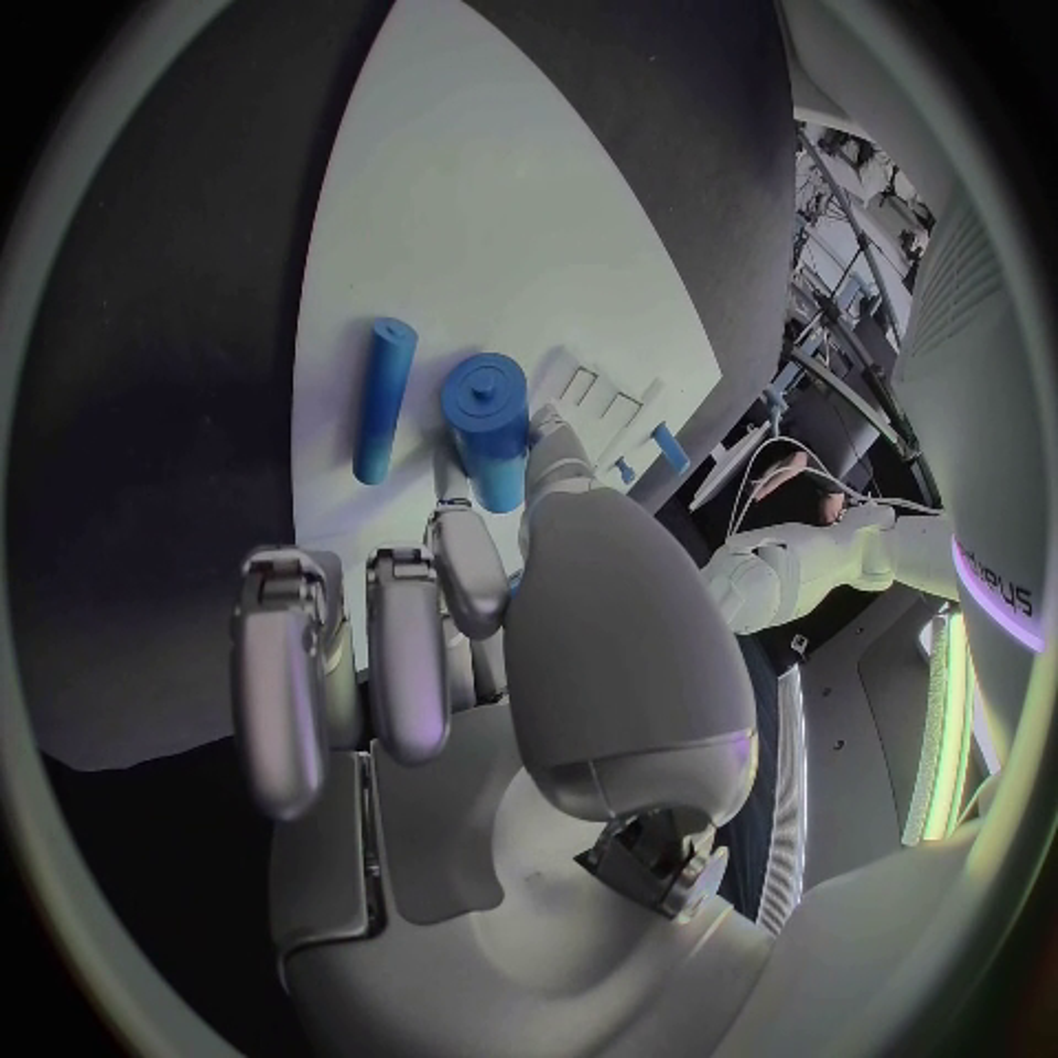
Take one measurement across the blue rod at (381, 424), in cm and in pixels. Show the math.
Physical size ≈ 4.8 cm
Edge pixels: (373, 482), (396, 321)
Size in the image = √((396 - 373)² + (482 - 321)²) = 163 px
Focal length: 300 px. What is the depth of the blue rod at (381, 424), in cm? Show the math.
Depth = focal length · physical size / size in the image = 300 · 4.8 / 163 = 8.8 cm
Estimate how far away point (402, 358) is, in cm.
7.7
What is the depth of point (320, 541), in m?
0.128
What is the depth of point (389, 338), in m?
0.073
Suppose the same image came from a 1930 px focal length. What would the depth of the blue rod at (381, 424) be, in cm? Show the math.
Depth = focal length · physical size / size in the image = 1930 · 4.8 / 163 = 56.8 cm
